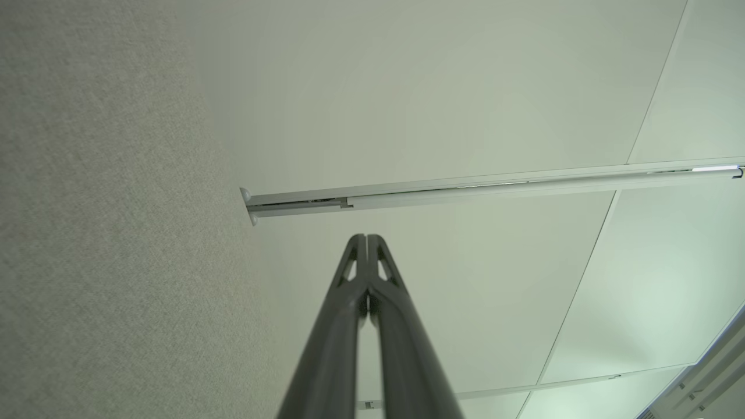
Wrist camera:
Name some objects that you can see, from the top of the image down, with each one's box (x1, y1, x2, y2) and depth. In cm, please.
white partition panel: [181, 0, 685, 194]; 63.0 cm
white partition panel: [542, 180, 745, 382]; 99.0 cm
white partition panel: [253, 193, 612, 400]; 97.1 cm
white partition panel: [520, 370, 680, 419]; 143.5 cm

